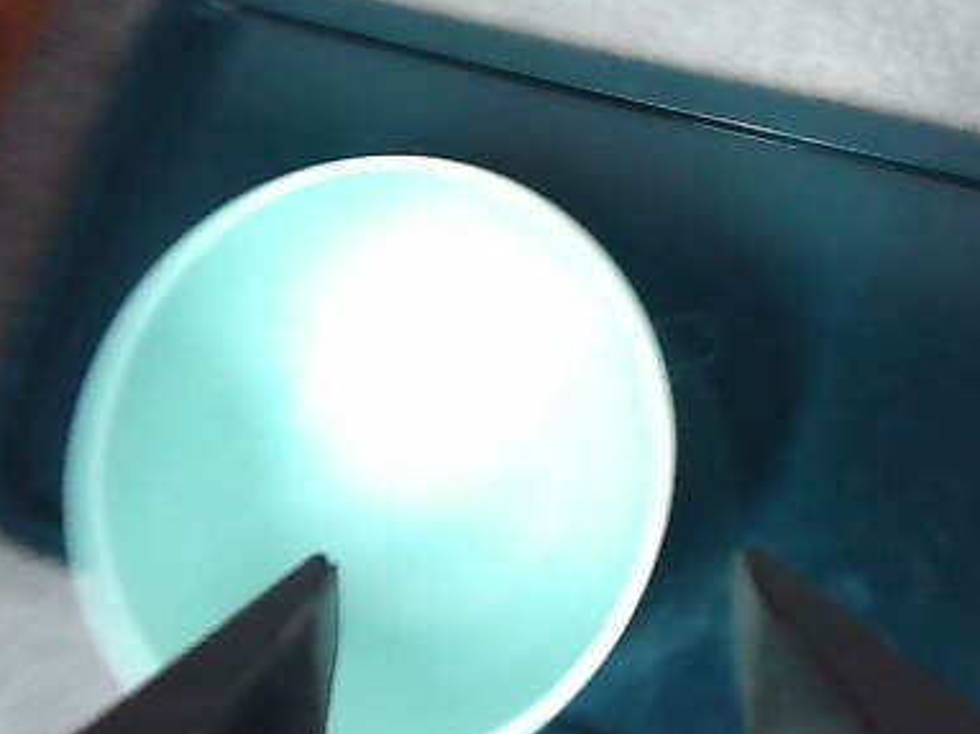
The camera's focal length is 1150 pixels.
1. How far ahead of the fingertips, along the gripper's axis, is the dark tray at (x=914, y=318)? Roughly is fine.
5 inches.
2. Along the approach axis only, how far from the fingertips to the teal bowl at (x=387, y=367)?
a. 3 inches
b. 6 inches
b
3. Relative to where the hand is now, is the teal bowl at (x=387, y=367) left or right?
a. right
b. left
b
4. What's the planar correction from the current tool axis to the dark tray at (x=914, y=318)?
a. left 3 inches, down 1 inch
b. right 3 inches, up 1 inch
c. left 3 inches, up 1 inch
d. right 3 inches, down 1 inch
d
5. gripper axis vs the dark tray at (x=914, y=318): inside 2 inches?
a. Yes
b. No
b
